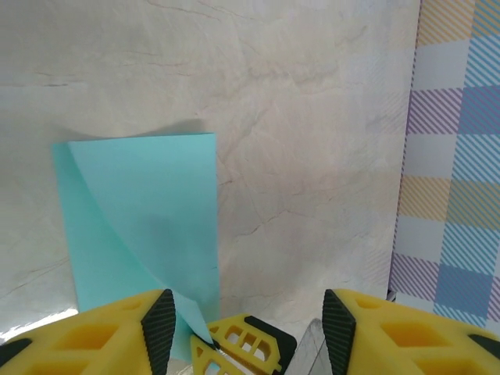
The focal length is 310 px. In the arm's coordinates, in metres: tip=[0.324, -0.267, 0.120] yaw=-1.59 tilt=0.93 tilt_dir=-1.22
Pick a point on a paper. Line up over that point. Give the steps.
Paper: at (137, 197)
Where the gripper would land: (91, 239)
Offset right in the image ~ 0.028 m
Offset up in the image ~ 0.018 m
Image right, in the arm's axes = (cos(yaw), sin(yaw)) = (cos(-1.59), sin(-1.59)) = (-0.019, -1.000)
Image up, in the arm's axes = (-sin(yaw), cos(yaw)) = (1.000, -0.019)
Move = offset right * image right + offset up * image up = 0.028 * (-0.019, -1.000) + 0.018 * (1.000, -0.019) = (0.017, -0.028) m
Goal = tip + move = (0.324, -0.267) + (0.017, -0.028) = (0.341, -0.295) m
Distance to move = sqrt(0.017**2 + (-0.028)**2) = 0.033 m
Already lined up (within 0.02 m)? 0.033 >= 0.02, so no
